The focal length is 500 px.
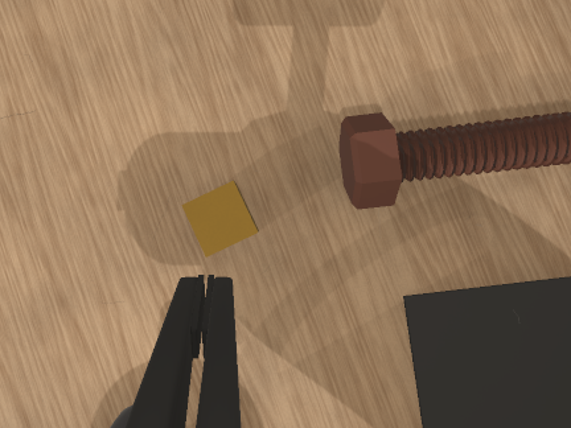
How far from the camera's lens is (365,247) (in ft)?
0.69

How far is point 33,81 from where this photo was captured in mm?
204

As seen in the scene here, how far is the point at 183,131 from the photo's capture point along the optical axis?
0.21 metres

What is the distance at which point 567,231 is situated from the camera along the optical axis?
0.701 feet

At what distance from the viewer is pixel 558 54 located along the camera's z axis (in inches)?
8.39

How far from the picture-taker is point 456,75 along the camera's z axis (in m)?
0.21

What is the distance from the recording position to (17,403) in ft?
0.67
